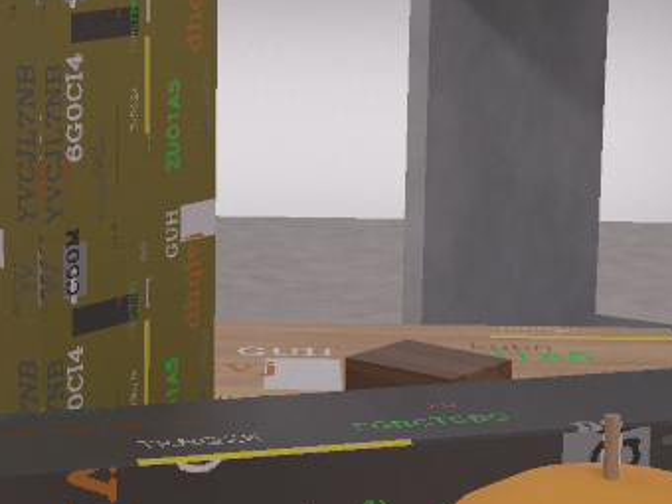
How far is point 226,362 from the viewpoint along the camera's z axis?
2.479 ft

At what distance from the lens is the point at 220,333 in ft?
2.606

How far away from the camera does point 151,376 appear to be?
61.3 cm

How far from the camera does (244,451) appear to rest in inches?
20.34

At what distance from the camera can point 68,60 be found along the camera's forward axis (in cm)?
57.3

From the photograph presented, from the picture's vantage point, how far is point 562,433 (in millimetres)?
539

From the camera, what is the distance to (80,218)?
58.3cm
